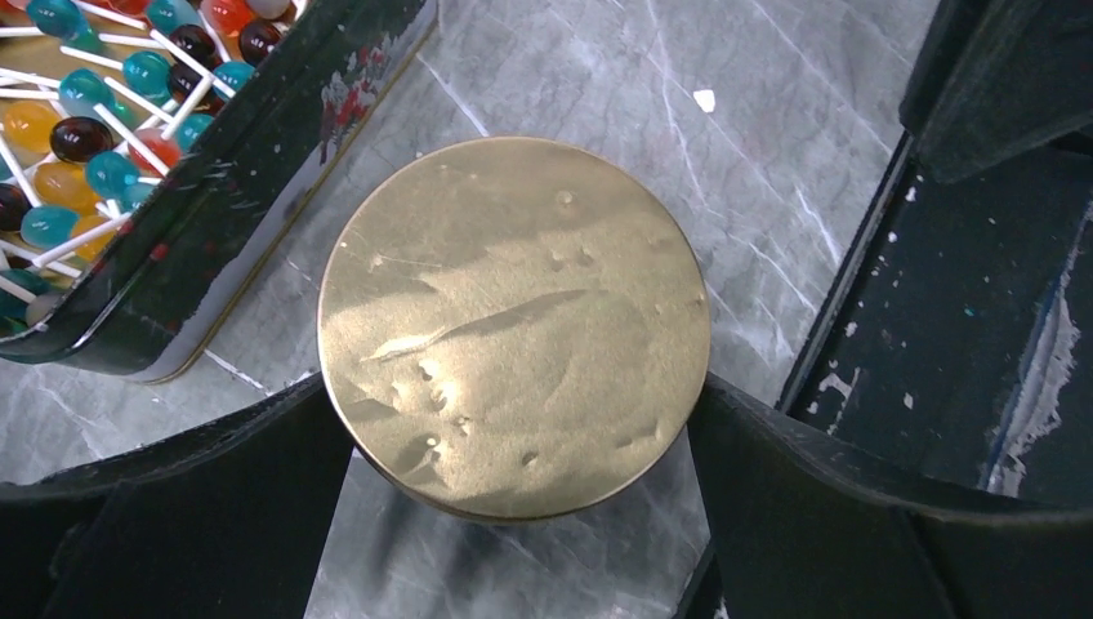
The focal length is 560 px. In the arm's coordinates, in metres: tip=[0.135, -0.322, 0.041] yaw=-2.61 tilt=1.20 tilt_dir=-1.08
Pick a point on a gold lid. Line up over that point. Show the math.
Gold lid: at (513, 308)
Spot straight below the gripper: (522, 378)
Offset right in the image ≈ -0.005 m
Offset up in the image ≈ 0.006 m
Image right, in the arm's axes = (cos(yaw), sin(yaw)) = (cos(-2.61), sin(-2.61)) = (-0.862, -0.507)
Image up, in the arm's axes = (-sin(yaw), cos(yaw)) = (0.507, -0.862)
Move = offset right · image right + offset up · image up = -0.005 · (-0.862, -0.507) + 0.006 · (0.507, -0.862) = (0.007, -0.003) m
Goal = tip + move = (0.135, -0.322) + (0.007, -0.003) = (0.142, -0.325) m
Length of the move = √(0.007² + (-0.003)²) = 0.008 m
Lined up to begin with (within 0.02 m)? 0.008 < 0.02, so yes
